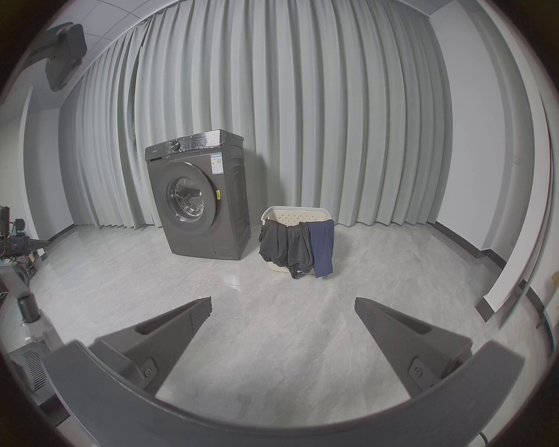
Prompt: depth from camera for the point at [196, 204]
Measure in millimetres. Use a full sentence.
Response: The estimated depth of the point at [196, 204] from the camera is 965 millimetres.

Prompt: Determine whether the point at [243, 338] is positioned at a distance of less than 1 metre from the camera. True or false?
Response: true

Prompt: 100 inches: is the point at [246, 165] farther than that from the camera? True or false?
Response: false

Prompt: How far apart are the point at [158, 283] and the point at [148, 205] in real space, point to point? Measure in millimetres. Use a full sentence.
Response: distance from the point at [158, 283] to the point at [148, 205] is roughly 1173 millimetres

